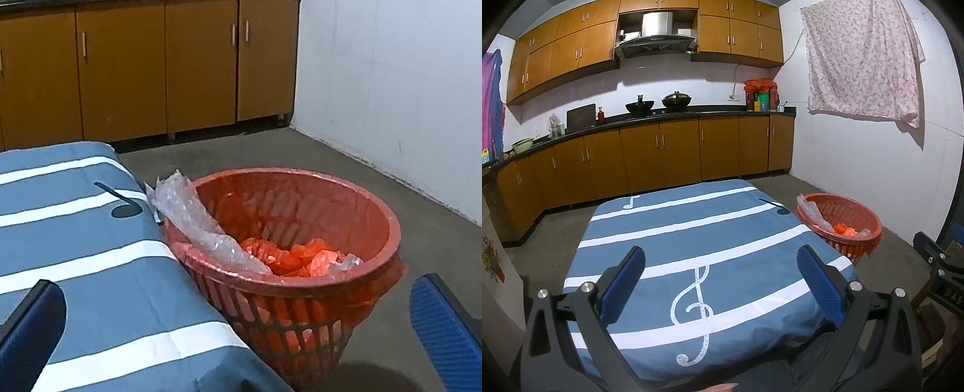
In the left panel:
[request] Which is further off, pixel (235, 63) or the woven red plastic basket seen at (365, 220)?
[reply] pixel (235, 63)
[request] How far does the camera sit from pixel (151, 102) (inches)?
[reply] 74.4
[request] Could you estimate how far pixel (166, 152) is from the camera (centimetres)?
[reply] 196.8
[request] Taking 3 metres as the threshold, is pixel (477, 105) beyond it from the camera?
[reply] no
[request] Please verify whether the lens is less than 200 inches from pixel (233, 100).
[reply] yes
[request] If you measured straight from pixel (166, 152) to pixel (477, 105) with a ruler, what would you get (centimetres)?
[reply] 138.7
